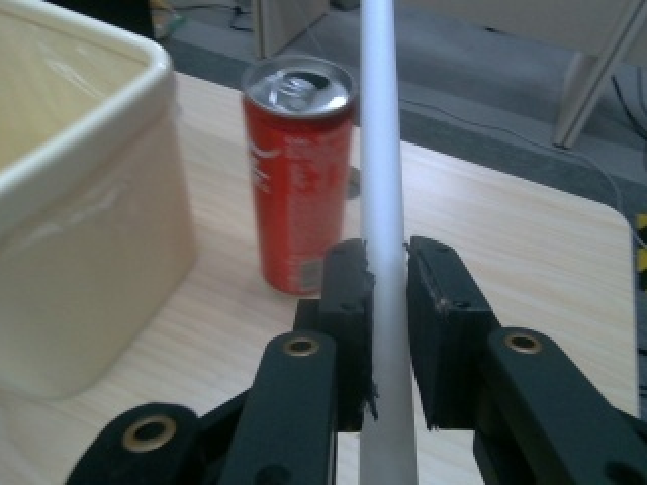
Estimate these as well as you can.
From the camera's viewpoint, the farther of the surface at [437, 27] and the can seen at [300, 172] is the surface at [437, 27].
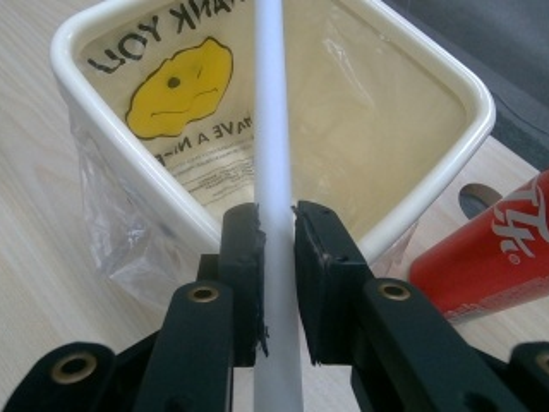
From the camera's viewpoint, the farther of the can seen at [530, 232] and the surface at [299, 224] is the can seen at [530, 232].
